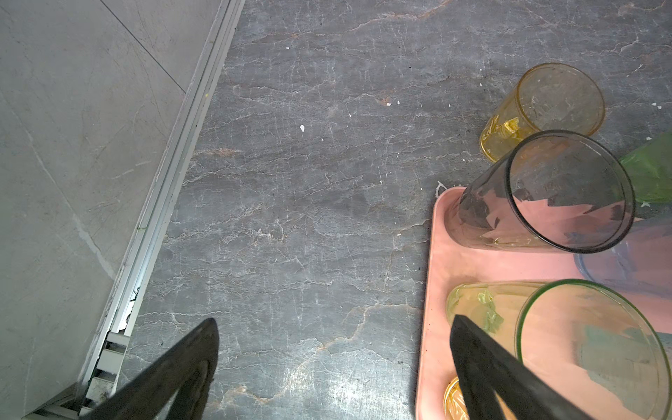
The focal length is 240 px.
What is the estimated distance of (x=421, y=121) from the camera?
33.4cm

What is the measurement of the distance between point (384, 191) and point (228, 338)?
25.6 centimetres

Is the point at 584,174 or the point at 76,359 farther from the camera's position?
the point at 76,359

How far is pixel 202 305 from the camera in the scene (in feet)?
0.948

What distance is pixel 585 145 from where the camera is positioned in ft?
0.560

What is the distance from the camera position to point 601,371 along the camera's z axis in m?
0.163

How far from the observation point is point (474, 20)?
37.2cm

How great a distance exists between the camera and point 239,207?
316 millimetres

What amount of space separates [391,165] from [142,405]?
303mm

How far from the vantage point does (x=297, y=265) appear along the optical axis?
29.5cm

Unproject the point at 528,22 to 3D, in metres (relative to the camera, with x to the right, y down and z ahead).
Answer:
(0.302, -0.259, 0.368)

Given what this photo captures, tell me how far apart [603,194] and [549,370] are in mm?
136

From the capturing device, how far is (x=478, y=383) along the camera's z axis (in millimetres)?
78

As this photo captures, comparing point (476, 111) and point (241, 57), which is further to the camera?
point (241, 57)

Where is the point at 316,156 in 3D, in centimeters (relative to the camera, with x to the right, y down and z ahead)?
(-2.7, -5.6, 32.8)

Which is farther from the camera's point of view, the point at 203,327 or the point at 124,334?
the point at 124,334

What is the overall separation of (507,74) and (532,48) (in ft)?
0.205

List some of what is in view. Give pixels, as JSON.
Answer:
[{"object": "smoky grey glass", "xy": [545, 203]}, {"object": "yellow-green glass", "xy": [581, 338]}, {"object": "short amber glass", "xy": [545, 105]}]
